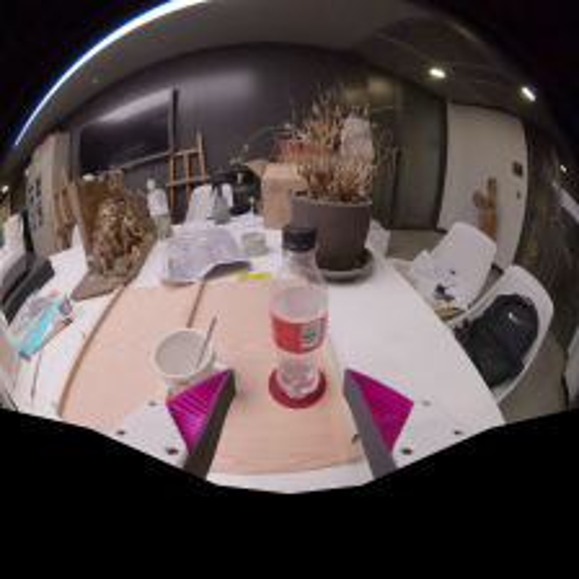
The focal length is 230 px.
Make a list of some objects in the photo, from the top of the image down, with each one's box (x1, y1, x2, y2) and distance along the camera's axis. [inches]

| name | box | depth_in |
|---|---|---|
| wooden easel | [165, 134, 209, 222] | 81.0 |
| cardboard box | [261, 163, 308, 230] | 31.6 |
| bronze statue | [72, 173, 158, 300] | 24.6 |
| plastic bottle | [212, 181, 230, 225] | 37.6 |
| white chair | [184, 184, 233, 222] | 63.9 |
| white chair | [367, 220, 390, 258] | 83.1 |
| plastic bottle | [271, 222, 328, 398] | 7.9 |
| white chair | [432, 222, 496, 305] | 39.3 |
| wooden board | [59, 279, 362, 473] | 11.8 |
| white mug | [153, 328, 227, 395] | 11.7 |
| red round coaster | [269, 370, 326, 408] | 12.3 |

